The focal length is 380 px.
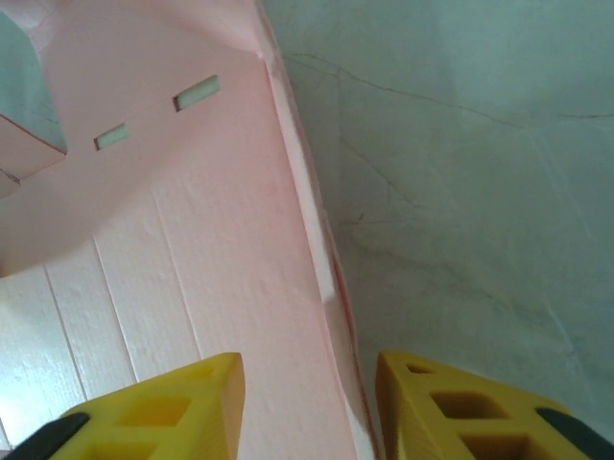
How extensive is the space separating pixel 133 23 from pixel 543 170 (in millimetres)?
131

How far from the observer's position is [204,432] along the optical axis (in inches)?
2.45

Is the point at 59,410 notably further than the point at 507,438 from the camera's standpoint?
Yes

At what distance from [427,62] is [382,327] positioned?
69 mm

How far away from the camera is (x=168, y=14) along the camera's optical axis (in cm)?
11.9

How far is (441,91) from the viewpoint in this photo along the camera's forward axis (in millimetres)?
88

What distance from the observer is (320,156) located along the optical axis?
0.343ft

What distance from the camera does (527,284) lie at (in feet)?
0.287

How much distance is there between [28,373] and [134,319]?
0.107 m

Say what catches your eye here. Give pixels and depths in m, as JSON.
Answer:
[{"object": "bare table", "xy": [460, 192], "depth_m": 0.090}]

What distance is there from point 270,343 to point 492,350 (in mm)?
66

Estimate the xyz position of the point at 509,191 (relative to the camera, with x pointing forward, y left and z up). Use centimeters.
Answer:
(8.5, -4.7, 0.9)

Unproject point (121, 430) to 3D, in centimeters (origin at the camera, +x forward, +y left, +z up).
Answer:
(5.9, 2.9, -3.2)

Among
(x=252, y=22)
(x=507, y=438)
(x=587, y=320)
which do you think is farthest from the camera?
(x=252, y=22)

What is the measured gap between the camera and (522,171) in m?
0.084

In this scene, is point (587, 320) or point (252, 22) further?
point (252, 22)

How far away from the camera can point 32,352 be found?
201 mm

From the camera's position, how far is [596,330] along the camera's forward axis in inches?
3.26
